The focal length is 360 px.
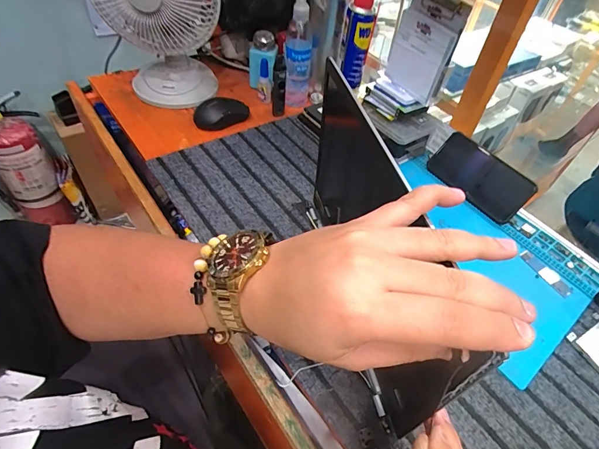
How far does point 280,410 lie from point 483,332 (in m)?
0.261

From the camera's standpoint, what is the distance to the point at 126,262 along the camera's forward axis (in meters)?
0.293

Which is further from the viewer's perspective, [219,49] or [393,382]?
[219,49]

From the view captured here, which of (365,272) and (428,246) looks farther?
(428,246)

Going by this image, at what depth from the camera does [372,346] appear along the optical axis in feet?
0.652

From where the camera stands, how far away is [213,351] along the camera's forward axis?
2.157 ft

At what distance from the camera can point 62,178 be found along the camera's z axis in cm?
135.4

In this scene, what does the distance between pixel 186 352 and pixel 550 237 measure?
0.625 meters

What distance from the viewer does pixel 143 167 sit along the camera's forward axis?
752 mm

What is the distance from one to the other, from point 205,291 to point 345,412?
21.6 centimetres

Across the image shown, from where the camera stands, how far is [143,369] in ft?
1.814

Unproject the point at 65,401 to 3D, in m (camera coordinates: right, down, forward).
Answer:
(-0.196, 0.149, 0.323)

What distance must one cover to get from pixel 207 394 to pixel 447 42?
38.22 inches

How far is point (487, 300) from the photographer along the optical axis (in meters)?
0.179

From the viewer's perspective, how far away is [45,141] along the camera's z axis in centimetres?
140.5

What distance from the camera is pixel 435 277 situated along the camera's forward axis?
0.594ft

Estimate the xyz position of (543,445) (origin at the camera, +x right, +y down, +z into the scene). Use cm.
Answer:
(24.8, 22.5, 34.4)

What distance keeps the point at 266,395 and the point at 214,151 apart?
399 millimetres

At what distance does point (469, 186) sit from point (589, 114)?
4.601 ft

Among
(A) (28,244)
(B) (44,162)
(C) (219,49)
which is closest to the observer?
(A) (28,244)

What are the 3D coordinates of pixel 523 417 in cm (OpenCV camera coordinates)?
(23.8, 20.5, 36.2)

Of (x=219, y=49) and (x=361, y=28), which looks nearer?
(x=361, y=28)

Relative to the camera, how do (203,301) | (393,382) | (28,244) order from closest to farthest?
(203,301) → (28,244) → (393,382)
